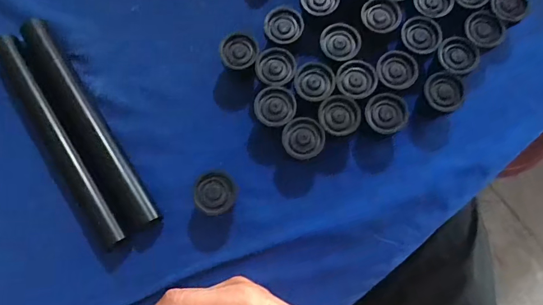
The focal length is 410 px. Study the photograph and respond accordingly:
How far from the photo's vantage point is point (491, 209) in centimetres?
100.7

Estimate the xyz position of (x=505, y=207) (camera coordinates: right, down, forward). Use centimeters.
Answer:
(56.9, 13.4, 98.6)

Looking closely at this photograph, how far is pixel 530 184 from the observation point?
108.8cm

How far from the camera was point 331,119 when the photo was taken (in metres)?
0.34

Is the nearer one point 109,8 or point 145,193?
point 145,193

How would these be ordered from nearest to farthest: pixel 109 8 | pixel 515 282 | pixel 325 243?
pixel 325 243
pixel 109 8
pixel 515 282

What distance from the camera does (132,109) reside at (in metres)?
0.37

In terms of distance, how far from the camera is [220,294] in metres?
0.26

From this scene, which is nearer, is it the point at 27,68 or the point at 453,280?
the point at 27,68

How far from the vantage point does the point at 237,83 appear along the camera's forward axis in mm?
379

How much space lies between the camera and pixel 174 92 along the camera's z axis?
1.250ft

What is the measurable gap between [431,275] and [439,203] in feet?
0.35

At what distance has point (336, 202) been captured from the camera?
0.35m

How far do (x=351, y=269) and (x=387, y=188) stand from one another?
0.255ft

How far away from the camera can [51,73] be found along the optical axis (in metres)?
0.36

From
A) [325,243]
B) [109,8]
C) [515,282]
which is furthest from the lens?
[515,282]

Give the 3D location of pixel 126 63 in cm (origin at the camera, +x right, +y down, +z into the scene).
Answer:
(-13.7, -8.4, 38.3)

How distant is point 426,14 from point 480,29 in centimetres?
4.8

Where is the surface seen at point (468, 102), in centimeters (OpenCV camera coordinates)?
(17.7, -4.5, 36.5)

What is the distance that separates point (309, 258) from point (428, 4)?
245 millimetres

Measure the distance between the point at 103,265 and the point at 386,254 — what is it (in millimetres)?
240

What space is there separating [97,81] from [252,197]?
17.9cm

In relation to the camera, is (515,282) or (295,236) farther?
(515,282)
